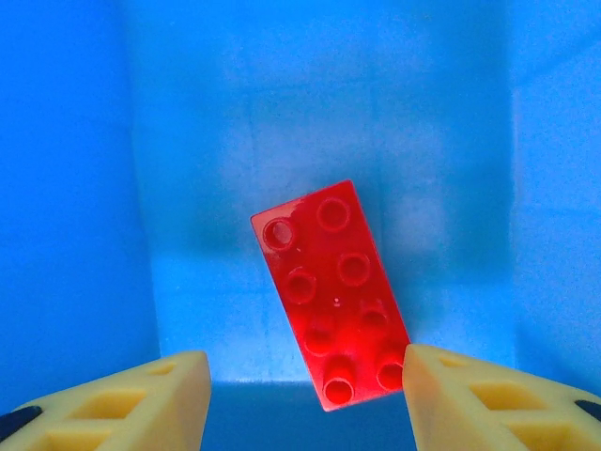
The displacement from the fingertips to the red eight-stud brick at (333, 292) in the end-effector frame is 8 mm right, 10 mm up and 17 mm forward.
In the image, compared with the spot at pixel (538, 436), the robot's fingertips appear higher.
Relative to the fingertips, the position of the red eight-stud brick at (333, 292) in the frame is higher.
